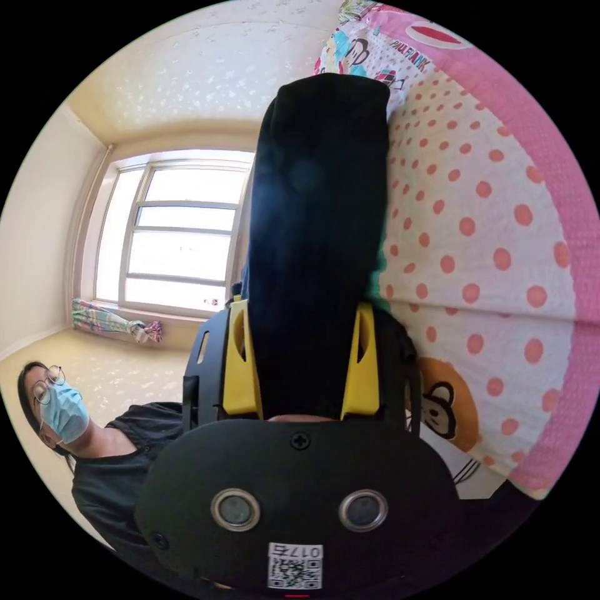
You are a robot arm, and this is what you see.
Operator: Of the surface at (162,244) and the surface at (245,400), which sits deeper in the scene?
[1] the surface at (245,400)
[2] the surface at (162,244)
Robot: [2]
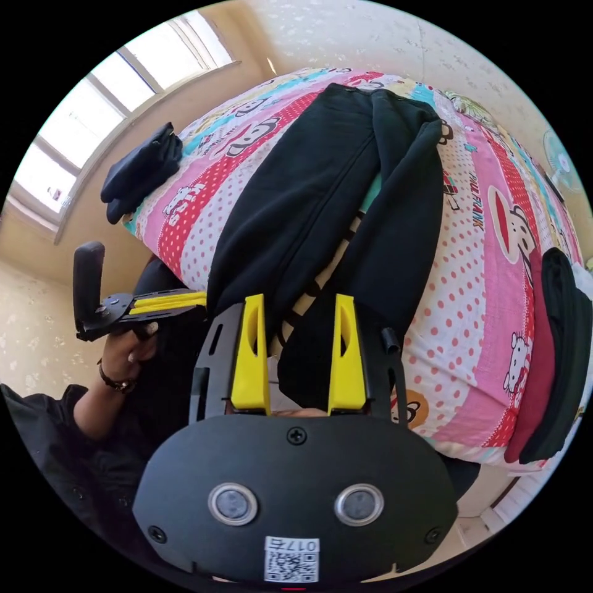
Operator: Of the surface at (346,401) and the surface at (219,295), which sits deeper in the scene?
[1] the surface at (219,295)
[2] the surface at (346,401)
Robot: [1]
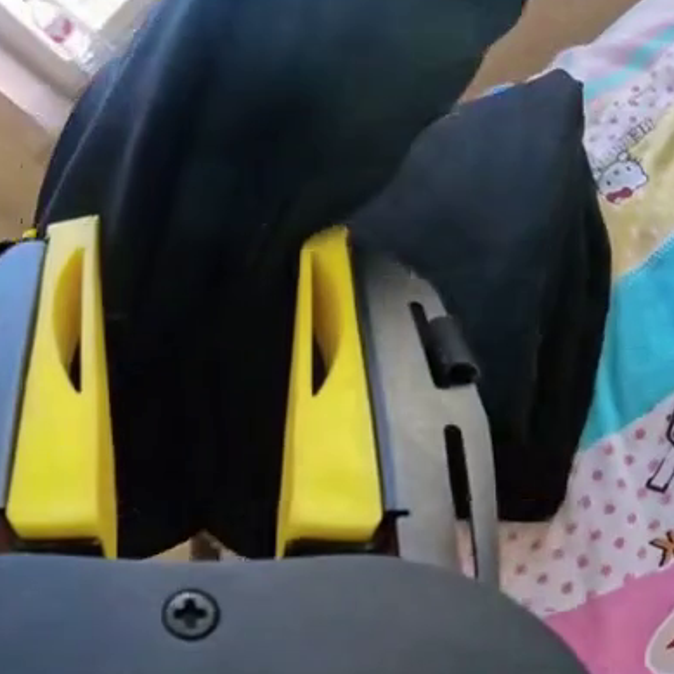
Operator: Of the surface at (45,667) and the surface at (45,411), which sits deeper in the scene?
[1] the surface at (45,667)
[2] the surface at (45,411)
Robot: [2]
